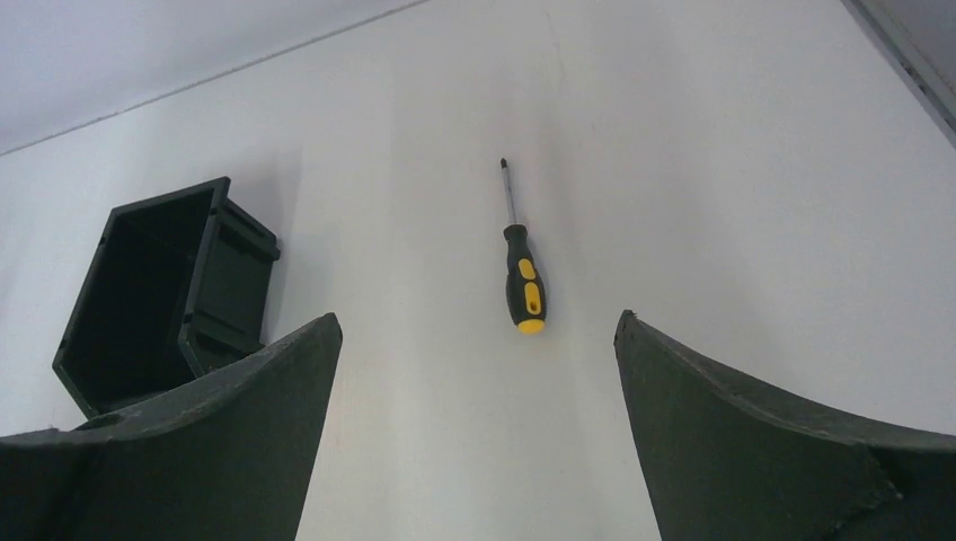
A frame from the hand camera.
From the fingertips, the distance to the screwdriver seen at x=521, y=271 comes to 17.4 cm.
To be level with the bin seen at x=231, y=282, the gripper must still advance 14.0 cm.
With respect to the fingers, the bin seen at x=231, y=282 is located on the left.
